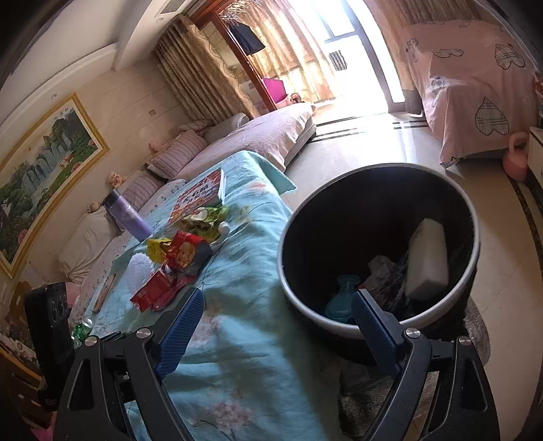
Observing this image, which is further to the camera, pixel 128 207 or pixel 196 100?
pixel 196 100

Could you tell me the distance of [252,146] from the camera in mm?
1295

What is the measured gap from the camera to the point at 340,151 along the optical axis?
1.474 metres

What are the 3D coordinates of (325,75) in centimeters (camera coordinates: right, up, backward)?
(80.5, 253.3, -259.1)

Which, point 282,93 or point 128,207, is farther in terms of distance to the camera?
point 282,93

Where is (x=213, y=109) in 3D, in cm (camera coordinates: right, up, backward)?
(-81.8, 164.3, -233.8)

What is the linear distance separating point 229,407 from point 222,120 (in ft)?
9.615

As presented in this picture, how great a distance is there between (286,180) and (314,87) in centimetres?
310.7

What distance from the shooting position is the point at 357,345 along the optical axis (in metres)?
0.135

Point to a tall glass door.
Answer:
(359, 58)

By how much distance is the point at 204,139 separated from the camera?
2448 millimetres

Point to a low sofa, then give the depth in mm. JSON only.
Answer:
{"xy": [258, 136], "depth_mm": 1358}

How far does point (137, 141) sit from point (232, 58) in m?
1.626

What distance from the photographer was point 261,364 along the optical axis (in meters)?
0.145

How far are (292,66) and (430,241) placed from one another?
3781mm

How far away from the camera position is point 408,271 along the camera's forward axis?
0.645 ft

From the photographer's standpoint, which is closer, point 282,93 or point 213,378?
point 213,378

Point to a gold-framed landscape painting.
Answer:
(44, 170)

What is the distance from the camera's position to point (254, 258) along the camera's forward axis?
24.9cm

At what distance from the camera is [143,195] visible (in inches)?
74.34

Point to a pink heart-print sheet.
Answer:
[474, 88]

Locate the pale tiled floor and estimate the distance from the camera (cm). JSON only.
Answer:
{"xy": [366, 142], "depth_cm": 139.7}
